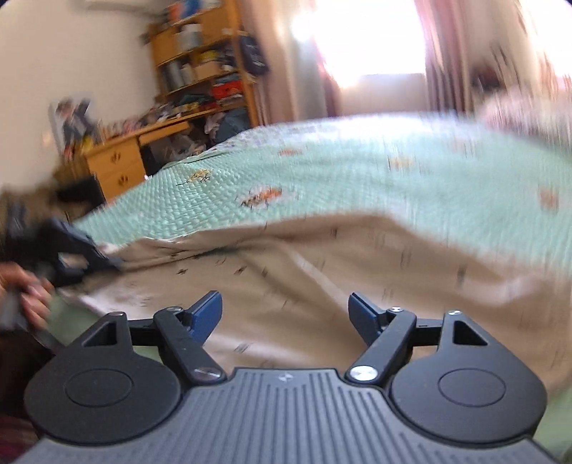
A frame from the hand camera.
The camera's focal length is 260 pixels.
distance from pixel [246, 65] to pixel [281, 16] (cm): 64
pixel [235, 251] depth estimate (cm): 32
estimated depth of pixel [246, 65] (cm): 203
pixel [230, 99] z-depth (cm): 219
farther from camera (pixel [212, 24] vs pixel [132, 147]): pixel [212, 24]
pixel [281, 16] depth (cm): 190
